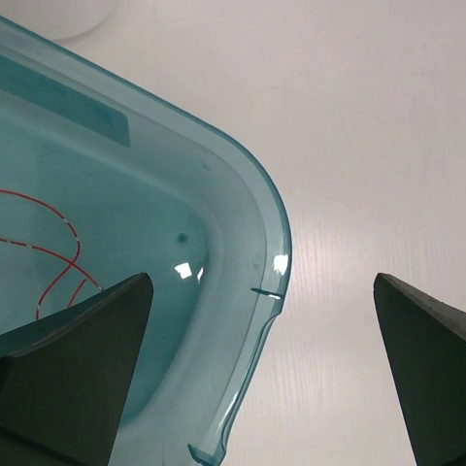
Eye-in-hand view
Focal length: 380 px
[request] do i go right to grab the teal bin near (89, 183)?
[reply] no
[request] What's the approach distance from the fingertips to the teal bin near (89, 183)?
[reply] 12.2 cm
